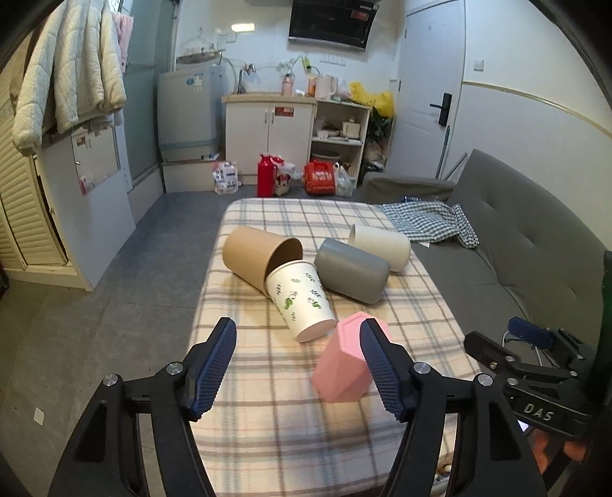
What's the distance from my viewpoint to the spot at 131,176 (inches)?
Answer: 49.4 in
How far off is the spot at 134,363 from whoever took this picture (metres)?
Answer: 0.662 m
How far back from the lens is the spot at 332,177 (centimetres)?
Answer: 182.5 cm
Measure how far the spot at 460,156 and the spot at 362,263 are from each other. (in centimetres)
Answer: 134.6 cm
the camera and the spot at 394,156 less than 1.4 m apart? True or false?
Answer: false
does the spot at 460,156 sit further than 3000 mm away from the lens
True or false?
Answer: false
